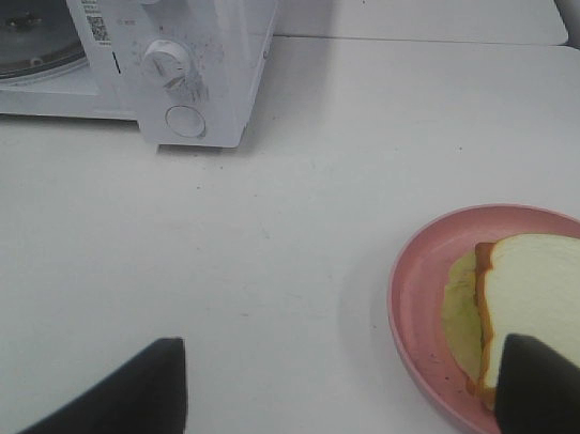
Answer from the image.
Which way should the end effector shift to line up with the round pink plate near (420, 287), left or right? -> right
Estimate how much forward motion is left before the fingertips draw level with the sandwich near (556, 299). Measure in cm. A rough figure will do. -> about 22 centimetres
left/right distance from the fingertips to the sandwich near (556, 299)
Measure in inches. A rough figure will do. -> right by 6 inches
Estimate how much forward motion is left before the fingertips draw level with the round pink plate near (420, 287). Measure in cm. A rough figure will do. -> about 27 centimetres
